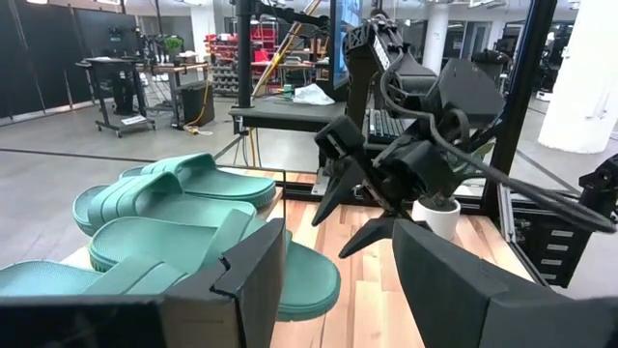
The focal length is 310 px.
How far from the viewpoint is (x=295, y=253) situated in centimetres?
39.2

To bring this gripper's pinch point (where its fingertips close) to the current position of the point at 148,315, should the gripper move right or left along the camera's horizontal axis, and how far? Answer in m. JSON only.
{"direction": "left", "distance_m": 0.029}

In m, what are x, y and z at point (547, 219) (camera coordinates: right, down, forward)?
(0.571, 0.103, 0.749)

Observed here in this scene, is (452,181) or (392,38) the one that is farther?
(392,38)

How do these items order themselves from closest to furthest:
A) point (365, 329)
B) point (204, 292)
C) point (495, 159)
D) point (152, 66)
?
point (204, 292), point (365, 329), point (495, 159), point (152, 66)

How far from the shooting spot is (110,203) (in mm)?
371

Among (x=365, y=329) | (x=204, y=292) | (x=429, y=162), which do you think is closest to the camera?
(x=204, y=292)

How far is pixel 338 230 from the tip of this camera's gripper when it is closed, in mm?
543

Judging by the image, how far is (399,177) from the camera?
328 mm

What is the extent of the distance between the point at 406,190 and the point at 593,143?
13.351 feet

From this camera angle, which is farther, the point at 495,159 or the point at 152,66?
the point at 152,66

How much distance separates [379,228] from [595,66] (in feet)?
13.118

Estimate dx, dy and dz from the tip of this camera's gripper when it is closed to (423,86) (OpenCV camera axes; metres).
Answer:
(0.114, -0.120, 0.237)

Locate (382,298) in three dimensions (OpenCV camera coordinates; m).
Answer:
(0.110, 0.186, 0.481)

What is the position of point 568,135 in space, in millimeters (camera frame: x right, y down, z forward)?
(2762, -445, 3334)

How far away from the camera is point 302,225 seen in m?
0.662

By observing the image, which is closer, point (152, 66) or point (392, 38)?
point (392, 38)

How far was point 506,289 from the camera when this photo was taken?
60 mm

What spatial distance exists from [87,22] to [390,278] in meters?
4.924

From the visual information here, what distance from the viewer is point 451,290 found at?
0.230 ft

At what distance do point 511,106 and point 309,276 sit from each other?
1.939 feet

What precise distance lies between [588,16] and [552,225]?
348.0cm

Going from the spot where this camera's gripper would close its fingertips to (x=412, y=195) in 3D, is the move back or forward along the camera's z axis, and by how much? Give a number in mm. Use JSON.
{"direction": "forward", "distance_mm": 218}

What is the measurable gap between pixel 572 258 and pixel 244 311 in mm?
1005

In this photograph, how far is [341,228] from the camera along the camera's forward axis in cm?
65.0

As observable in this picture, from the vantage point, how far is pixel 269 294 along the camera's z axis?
8.1 cm

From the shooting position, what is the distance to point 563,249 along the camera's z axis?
778 mm
